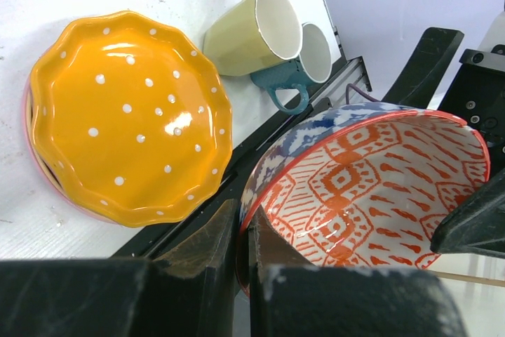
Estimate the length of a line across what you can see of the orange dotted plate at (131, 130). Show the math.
True size ~ 19.1 cm
Edge pixels: (31, 120), (230, 117)
Apparent size = sqrt((230 - 31)**2 + (120 - 117)**2) = 199 px
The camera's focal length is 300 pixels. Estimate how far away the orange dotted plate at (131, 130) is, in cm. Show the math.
Depth = focal length * true size / apparent size = 300 * 19.1 / 199 = 28.8 cm
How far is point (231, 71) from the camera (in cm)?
39.7
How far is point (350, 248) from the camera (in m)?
0.179
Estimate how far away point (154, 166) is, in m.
0.298
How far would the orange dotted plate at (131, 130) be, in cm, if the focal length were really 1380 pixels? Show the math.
Depth = focal length * true size / apparent size = 1380 * 19.1 / 199 = 132.5 cm
